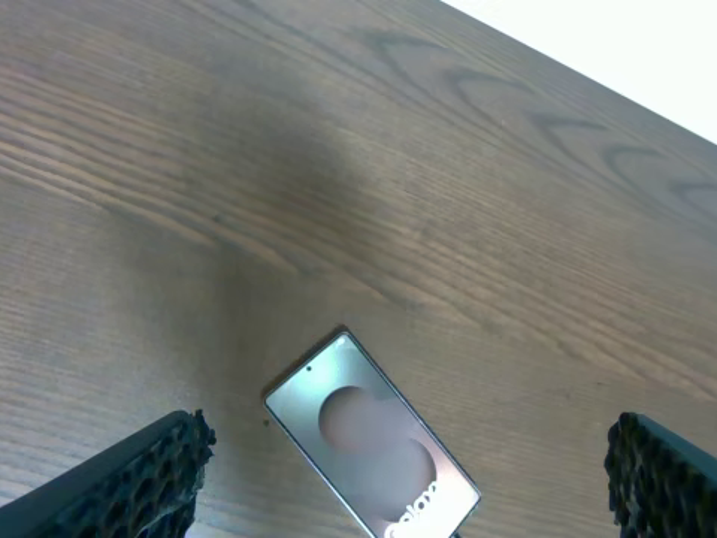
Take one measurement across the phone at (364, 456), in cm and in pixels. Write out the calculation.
True size ~ 7.9 cm
Endpoints: (329, 486), (416, 414)
Size in the image = sqrt((416 - 329)**2 + (486 - 414)**2) = 113 px
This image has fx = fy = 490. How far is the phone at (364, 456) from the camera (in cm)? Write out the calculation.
Distance from the camera = focal length * true size / size in the image = 490 * 7.9 / 113 = 34.3 cm
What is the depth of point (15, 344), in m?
0.29
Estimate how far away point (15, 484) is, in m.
0.27
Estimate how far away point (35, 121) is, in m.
0.33
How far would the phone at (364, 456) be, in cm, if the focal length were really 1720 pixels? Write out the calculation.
Distance from the camera = focal length * true size / size in the image = 1720 * 7.9 / 113 = 120.2 cm
